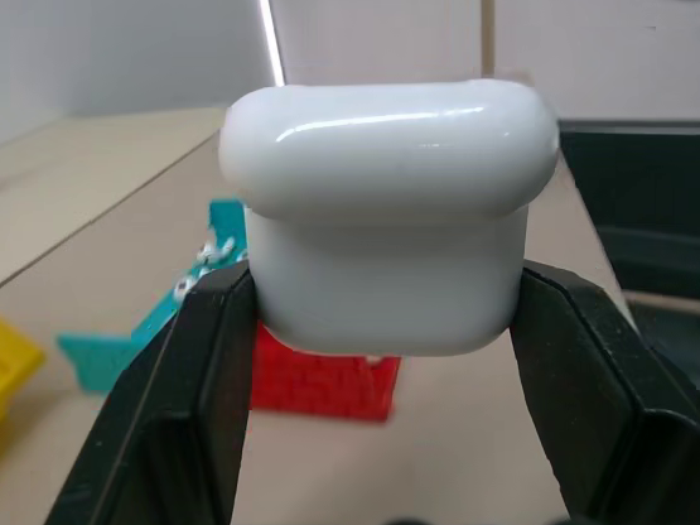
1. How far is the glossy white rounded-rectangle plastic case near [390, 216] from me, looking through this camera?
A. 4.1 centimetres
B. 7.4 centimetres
B
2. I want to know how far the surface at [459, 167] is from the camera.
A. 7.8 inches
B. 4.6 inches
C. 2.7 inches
C
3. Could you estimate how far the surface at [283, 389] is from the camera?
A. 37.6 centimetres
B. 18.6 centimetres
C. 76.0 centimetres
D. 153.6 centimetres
B
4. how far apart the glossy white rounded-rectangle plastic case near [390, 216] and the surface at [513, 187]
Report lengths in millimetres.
18 millimetres
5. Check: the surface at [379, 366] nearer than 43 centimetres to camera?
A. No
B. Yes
B
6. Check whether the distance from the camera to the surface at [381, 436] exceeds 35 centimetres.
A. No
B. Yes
A
